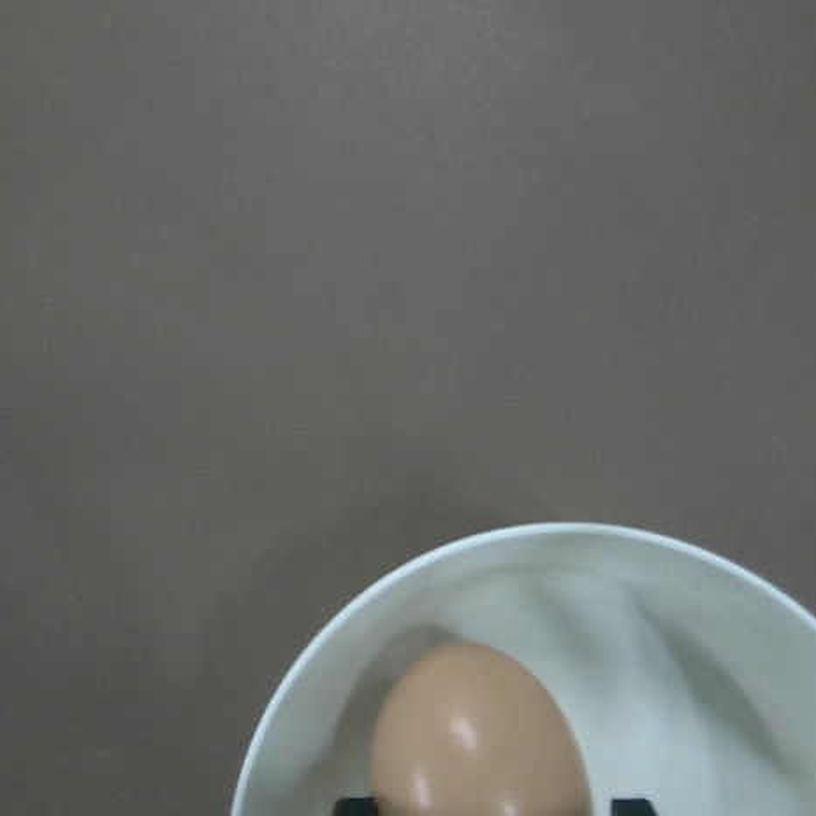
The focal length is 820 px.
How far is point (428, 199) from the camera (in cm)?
19.9
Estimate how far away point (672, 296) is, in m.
0.19
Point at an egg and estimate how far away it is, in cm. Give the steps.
Position in the image: (472, 737)
Edge pixels: (375, 728), (568, 728)
Size in pixels = 568 - 375 = 193 px
Actual size ~ 3.7 cm
Distance from the camera = focal length * actual size / size in pixels = 820 * 3.7 / 193 = 15.7 cm
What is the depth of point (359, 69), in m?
0.20
